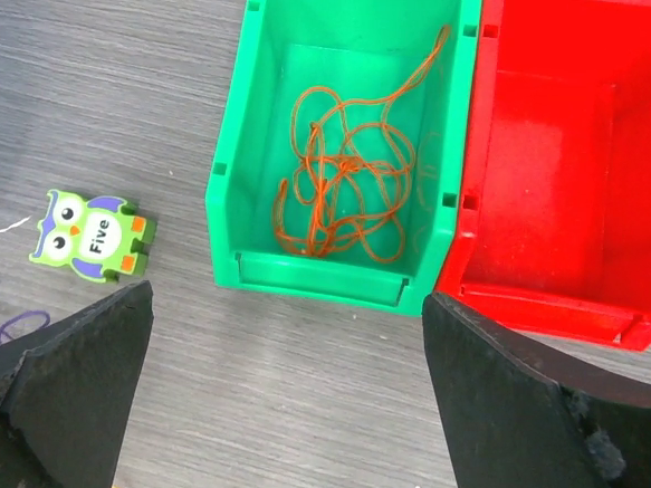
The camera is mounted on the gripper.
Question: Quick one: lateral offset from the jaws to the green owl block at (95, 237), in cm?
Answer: Close to 12.1 cm left.

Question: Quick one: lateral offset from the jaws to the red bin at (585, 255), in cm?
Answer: Close to 18.4 cm right.

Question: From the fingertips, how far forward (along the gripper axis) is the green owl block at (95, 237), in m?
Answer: 0.112 m ahead.

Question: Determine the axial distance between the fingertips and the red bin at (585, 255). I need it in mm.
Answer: Looks like 103 mm.

